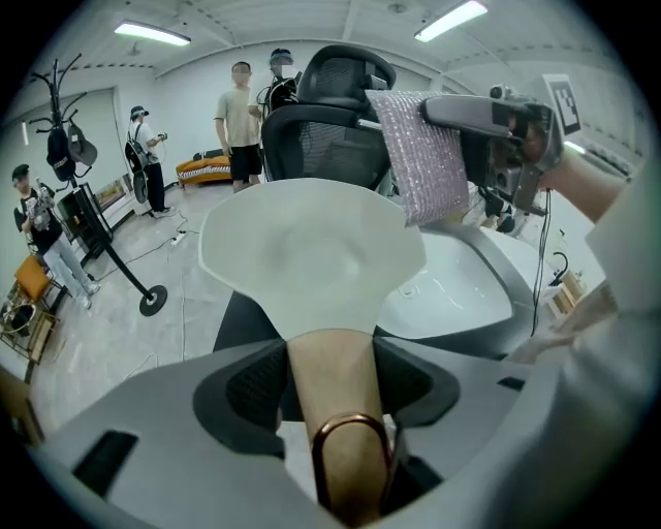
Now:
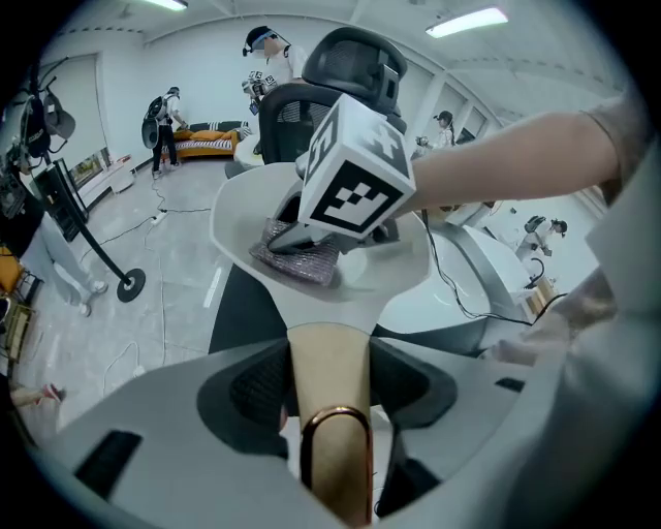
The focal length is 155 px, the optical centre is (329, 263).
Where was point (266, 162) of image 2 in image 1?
[269, 181]
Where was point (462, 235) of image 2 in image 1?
[477, 236]
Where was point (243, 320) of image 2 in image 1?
[246, 325]
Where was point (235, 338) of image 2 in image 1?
[238, 341]
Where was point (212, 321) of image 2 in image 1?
hidden
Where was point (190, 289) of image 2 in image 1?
[210, 305]
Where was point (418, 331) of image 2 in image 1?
[430, 337]
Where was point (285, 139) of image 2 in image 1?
[287, 158]
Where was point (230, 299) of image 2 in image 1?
[236, 305]
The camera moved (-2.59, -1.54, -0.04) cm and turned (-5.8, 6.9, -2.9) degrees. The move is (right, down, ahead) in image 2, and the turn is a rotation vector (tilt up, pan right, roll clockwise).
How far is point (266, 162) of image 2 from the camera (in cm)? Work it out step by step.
Match in image 1: (269, 181)
Lens distortion: too large to triangulate
Estimated depth: about 36.5 cm
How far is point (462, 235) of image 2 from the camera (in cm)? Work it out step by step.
Match in image 1: (477, 236)
Lens distortion: too large to triangulate
Estimated depth: about 53.5 cm
